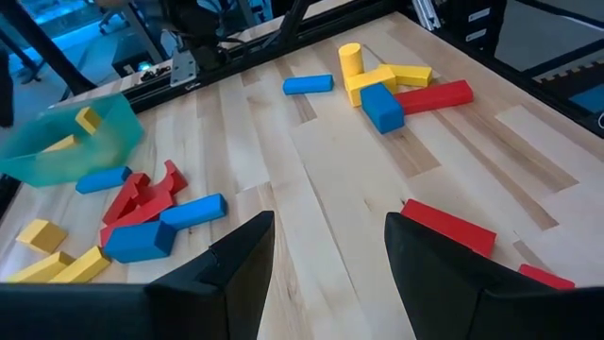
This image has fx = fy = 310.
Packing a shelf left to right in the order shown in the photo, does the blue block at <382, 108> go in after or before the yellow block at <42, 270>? after
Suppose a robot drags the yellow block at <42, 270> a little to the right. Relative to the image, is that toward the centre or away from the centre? toward the centre
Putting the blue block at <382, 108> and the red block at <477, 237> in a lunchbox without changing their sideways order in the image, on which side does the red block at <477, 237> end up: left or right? right
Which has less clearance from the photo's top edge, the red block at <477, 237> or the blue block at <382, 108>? the blue block
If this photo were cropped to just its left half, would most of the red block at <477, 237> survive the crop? no
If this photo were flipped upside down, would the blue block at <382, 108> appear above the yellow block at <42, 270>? no
